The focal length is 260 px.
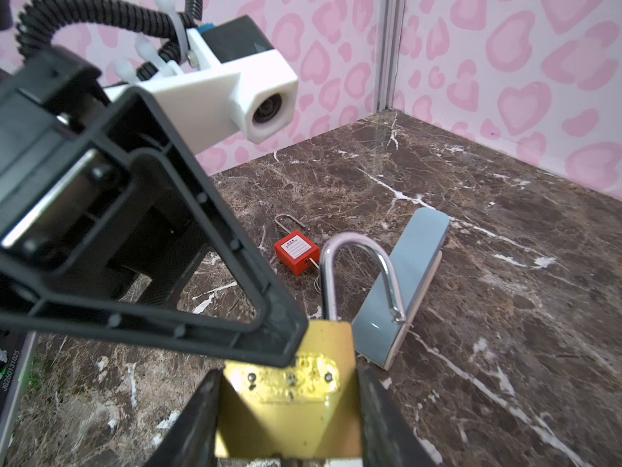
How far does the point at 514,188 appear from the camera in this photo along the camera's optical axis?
39.6cm

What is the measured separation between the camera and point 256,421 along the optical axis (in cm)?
7.9

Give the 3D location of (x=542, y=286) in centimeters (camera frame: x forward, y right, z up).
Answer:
(28.6, 23.1, -5.0)

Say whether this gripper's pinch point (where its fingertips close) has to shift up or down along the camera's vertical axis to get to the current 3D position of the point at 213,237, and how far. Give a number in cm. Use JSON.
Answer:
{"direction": "up", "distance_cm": 5.0}

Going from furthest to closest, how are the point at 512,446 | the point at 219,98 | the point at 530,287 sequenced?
1. the point at 530,287
2. the point at 512,446
3. the point at 219,98

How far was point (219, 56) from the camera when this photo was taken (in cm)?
11.3

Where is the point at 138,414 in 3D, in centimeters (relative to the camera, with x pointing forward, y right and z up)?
(22.2, -15.6, -15.3)

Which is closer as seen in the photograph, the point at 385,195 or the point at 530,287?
the point at 530,287

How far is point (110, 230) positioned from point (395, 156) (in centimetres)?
48.1

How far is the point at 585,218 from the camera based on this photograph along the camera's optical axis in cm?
34.5

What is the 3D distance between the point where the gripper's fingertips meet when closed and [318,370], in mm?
16

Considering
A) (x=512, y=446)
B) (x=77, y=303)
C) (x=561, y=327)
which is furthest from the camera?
(x=561, y=327)

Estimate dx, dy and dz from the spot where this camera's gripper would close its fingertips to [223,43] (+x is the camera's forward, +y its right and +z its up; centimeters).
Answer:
(2.2, -3.0, 13.2)

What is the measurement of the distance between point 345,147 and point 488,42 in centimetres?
26.6

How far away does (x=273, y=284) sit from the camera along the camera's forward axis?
75 mm

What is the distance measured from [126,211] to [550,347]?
325 millimetres

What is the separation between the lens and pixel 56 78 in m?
0.065

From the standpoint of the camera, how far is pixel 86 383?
0.796 ft

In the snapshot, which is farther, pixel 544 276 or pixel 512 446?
pixel 544 276

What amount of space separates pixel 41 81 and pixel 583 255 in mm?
441

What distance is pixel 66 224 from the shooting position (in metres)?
0.062

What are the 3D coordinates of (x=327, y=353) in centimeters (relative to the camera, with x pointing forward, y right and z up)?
(9.1, 0.5, -3.9)

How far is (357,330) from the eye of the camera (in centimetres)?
22.4

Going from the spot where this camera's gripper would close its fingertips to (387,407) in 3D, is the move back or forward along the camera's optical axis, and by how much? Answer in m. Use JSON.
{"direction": "back", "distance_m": 0.022}

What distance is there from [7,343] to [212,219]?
1.289 feet

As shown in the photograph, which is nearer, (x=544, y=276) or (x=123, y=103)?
(x=123, y=103)

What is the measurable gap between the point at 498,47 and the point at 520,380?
460 mm
